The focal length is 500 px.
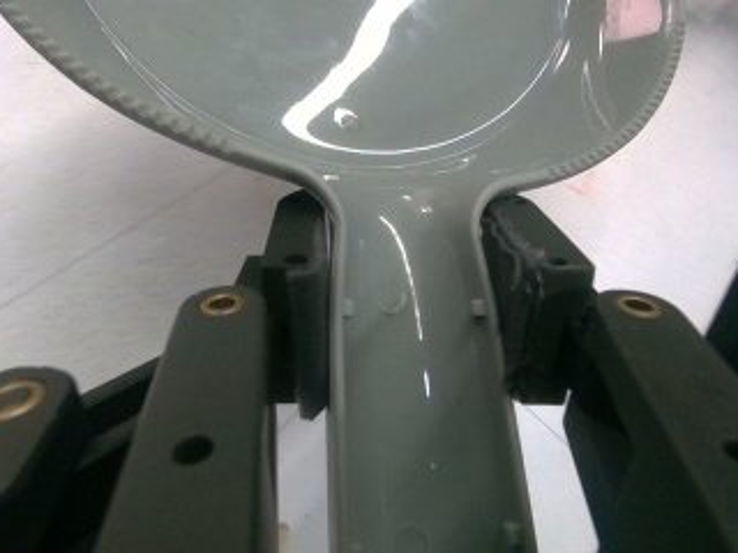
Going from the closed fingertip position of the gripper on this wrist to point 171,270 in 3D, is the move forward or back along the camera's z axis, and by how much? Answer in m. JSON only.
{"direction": "forward", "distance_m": 0.073}

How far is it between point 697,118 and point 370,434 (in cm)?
33.4

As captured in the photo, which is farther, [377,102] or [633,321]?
[377,102]

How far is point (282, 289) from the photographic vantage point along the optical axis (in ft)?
0.26

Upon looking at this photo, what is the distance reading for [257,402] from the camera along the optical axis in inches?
2.32

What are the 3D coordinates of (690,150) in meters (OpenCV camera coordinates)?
(0.189, -0.074, 0.292)

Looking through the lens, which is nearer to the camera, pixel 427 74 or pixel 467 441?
pixel 467 441

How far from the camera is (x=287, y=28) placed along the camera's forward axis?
0.12 meters

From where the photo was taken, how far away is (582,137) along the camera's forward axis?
0.12 meters

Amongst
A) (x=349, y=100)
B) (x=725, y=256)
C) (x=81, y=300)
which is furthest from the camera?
(x=725, y=256)

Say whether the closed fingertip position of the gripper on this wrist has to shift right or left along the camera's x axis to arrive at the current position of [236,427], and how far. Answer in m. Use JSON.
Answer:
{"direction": "left", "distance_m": 0.019}

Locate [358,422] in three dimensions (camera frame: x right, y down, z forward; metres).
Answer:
(-0.002, 0.024, 0.081)

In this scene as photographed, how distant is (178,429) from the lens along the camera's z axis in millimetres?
55

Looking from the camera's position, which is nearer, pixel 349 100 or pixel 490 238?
pixel 490 238

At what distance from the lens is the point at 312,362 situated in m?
0.08

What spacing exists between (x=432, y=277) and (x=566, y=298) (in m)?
0.02

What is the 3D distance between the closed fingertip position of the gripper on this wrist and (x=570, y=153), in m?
0.05

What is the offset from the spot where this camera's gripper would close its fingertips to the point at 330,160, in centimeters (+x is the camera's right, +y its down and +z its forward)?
(-1.3, -2.2, 0.6)

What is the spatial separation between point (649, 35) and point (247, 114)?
0.353ft

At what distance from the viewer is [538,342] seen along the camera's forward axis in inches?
3.21

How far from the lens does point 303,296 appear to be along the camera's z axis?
0.262 feet

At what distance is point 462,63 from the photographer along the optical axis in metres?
0.13

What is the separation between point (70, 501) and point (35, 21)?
3.17 inches

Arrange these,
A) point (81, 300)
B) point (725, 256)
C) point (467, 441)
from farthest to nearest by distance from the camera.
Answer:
point (725, 256) > point (81, 300) > point (467, 441)

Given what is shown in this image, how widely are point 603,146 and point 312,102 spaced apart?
2.72 inches

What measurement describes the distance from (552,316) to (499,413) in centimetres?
1.8

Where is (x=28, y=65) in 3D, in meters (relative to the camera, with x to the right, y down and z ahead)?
(-0.142, -0.088, 0.207)
